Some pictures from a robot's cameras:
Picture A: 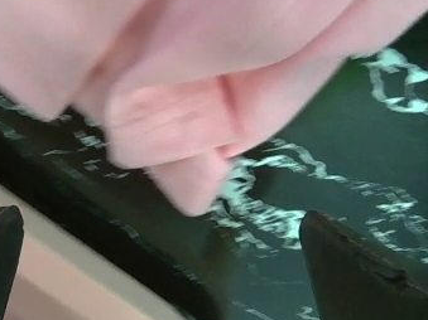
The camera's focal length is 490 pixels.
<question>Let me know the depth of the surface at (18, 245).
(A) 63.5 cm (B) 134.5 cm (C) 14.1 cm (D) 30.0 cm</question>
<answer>C</answer>
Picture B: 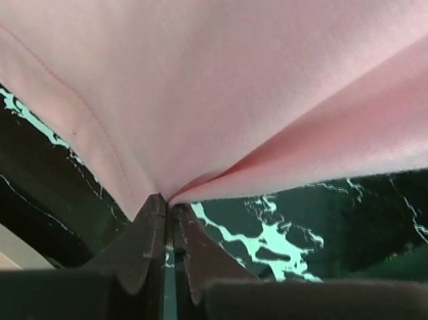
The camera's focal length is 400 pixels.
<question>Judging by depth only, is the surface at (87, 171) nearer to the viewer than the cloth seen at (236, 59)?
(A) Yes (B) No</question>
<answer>B</answer>
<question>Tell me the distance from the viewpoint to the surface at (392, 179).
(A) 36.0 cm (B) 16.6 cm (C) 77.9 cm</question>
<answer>B</answer>
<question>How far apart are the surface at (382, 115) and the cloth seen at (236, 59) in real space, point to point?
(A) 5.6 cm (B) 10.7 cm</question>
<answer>A</answer>
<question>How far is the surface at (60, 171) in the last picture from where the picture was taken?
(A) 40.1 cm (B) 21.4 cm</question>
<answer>B</answer>
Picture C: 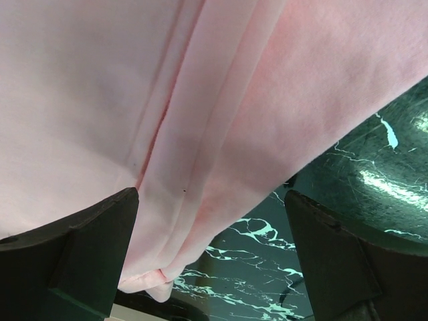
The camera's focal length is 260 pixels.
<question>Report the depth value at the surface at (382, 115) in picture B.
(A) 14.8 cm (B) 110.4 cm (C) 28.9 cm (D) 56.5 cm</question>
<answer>A</answer>
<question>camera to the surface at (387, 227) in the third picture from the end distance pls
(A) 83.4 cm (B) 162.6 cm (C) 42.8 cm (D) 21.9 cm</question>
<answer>D</answer>
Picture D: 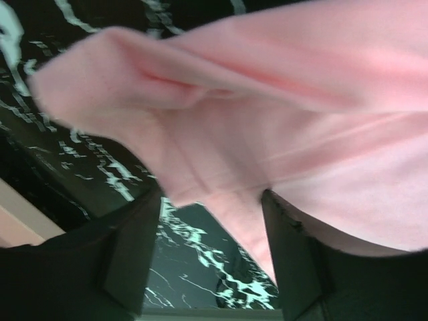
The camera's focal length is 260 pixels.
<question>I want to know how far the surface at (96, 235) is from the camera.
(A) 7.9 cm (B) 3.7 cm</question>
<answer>A</answer>
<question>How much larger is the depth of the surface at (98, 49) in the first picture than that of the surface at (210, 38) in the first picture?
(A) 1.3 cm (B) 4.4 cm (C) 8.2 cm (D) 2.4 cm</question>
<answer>B</answer>
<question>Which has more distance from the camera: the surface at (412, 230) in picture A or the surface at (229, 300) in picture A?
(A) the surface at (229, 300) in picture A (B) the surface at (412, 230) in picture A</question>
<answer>A</answer>
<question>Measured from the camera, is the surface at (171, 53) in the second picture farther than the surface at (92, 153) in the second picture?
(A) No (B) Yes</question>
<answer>A</answer>
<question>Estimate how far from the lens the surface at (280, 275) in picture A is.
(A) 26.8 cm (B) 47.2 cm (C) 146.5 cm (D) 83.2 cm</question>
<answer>A</answer>
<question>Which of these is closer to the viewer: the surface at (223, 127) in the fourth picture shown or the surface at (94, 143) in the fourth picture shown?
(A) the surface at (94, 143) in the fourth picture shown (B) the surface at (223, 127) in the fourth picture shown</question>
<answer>B</answer>
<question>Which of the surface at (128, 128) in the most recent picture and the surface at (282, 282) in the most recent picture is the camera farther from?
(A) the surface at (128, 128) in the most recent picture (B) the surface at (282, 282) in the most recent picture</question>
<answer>A</answer>
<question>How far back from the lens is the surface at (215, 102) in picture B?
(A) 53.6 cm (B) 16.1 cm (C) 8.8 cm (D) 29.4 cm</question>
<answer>B</answer>
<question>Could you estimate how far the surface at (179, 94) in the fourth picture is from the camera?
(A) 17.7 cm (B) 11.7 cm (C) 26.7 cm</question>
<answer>B</answer>
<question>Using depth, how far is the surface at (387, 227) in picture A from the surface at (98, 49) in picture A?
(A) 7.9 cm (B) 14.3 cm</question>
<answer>B</answer>
